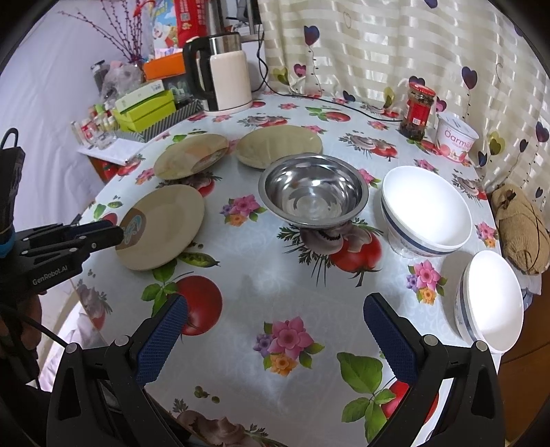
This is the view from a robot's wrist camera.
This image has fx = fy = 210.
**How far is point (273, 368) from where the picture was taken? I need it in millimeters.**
159 mm.

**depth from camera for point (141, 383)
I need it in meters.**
0.05 m.

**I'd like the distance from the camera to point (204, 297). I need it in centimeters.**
20 cm.

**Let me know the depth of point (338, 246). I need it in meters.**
0.23 m.

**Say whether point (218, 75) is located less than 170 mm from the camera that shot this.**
No.

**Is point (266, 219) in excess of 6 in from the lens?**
Yes.

